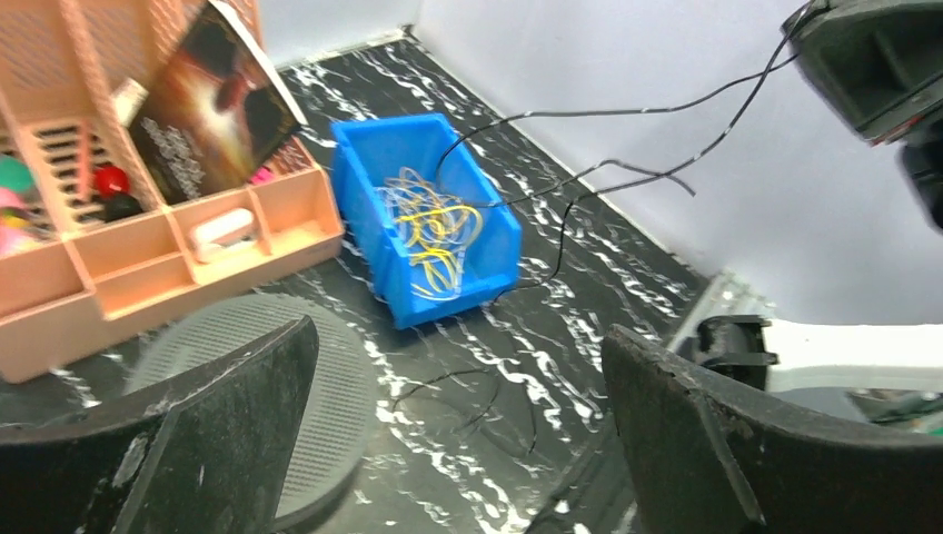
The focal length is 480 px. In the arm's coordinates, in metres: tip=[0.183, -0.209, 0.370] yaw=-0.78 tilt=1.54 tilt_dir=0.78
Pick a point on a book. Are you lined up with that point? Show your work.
Book: at (217, 117)
Spot straight below the gripper: (336, 530)
Gap right in the image ≈ -0.188 m
Gap up in the image ≈ 0.341 m
Image right, in the arm's axes = (cos(yaw), sin(yaw)) = (cos(-0.78), sin(-0.78)) = (0.711, -0.703)
Image up, in the arm's axes = (-sin(yaw), cos(yaw)) = (0.703, 0.711)
Move = gap right × image right + gap up × image up = -0.188 × (0.711, -0.703) + 0.341 × (0.703, 0.711) = (0.106, 0.375) m
Target = tip + move = (0.183, -0.209) + (0.106, 0.375) = (0.289, 0.166) m
Length of the move = √(0.106² + 0.375²) = 0.390 m
Lined up (within 0.02 m)? 0.390 ≥ 0.02, so no
